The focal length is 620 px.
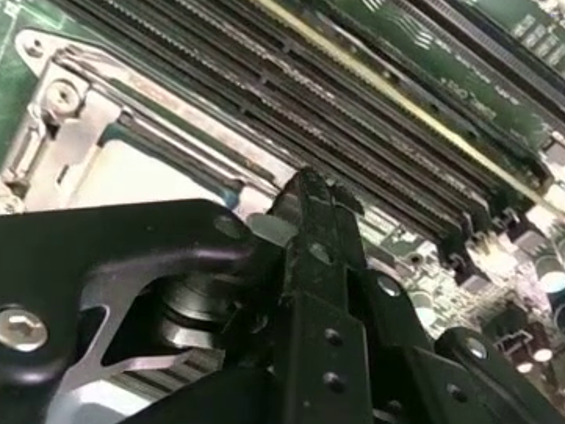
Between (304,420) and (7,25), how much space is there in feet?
0.445

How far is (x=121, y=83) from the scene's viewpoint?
6.46 inches

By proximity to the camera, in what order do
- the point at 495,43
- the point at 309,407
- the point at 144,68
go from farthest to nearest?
the point at 144,68, the point at 495,43, the point at 309,407

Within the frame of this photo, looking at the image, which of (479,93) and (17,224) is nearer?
(17,224)

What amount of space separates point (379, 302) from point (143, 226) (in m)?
0.046

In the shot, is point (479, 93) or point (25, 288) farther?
point (479, 93)

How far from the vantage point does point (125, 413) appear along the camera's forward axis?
0.245 metres

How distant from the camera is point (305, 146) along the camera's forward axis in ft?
0.558

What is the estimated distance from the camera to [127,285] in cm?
9.2

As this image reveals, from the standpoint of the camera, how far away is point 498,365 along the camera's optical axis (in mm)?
113

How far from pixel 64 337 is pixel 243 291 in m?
0.044

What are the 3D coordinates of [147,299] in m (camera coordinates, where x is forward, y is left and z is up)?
(0.108, 0.024, -0.015)

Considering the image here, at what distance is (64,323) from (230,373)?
0.076ft

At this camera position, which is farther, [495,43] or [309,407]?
[495,43]

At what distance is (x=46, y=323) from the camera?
71 mm

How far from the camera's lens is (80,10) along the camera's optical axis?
153mm

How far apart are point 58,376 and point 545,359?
17.3cm

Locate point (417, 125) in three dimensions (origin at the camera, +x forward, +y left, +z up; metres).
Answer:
(0.163, -0.035, 0.022)

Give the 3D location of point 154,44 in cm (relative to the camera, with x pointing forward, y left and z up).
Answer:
(15.6, 3.2, 4.1)

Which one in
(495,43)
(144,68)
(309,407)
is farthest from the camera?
(144,68)

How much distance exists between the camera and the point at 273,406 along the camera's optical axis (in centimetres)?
7.7

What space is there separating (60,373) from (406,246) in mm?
139

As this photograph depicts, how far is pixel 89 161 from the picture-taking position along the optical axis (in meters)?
0.174
